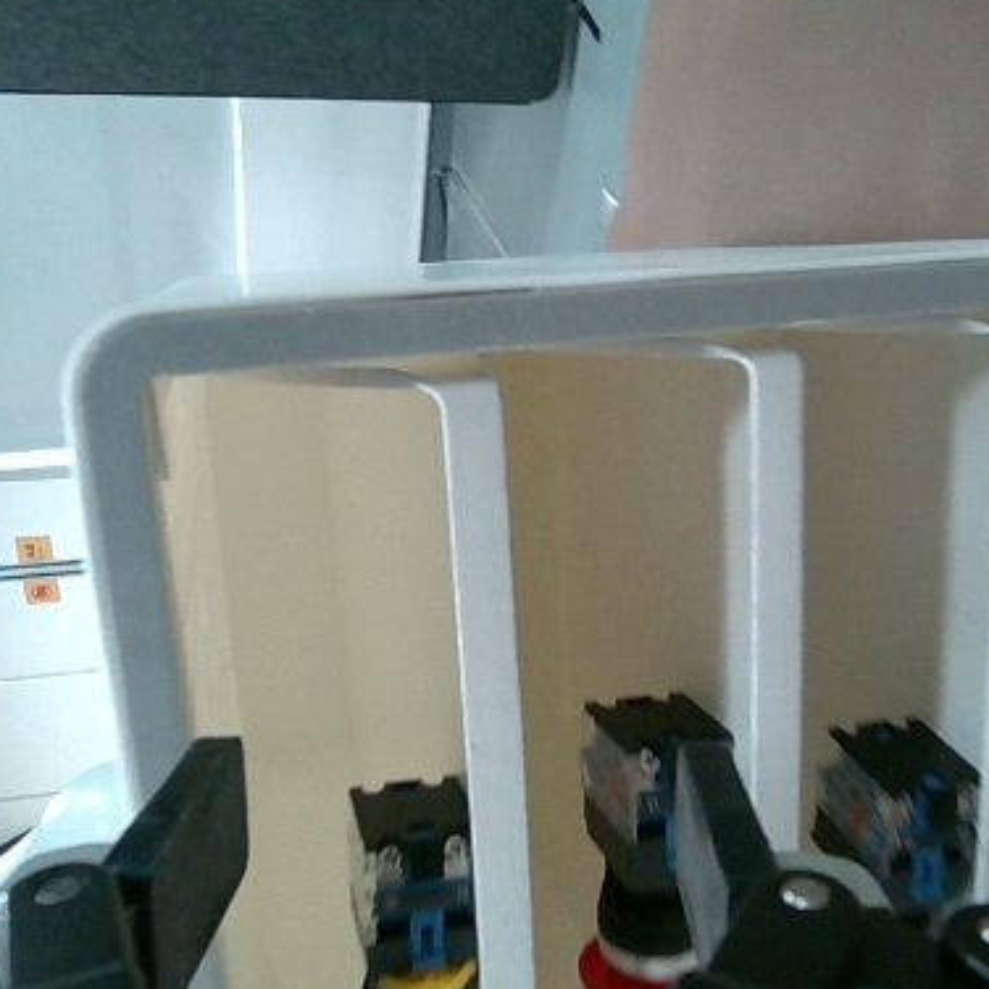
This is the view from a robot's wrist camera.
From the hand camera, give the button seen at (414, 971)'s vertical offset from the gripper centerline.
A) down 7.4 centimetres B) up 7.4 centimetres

A

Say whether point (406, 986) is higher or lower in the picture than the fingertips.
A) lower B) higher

A

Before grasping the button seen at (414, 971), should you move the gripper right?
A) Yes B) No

B

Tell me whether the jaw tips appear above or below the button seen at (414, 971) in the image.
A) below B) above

B

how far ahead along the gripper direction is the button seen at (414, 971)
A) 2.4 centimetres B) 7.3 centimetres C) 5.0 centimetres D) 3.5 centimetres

B

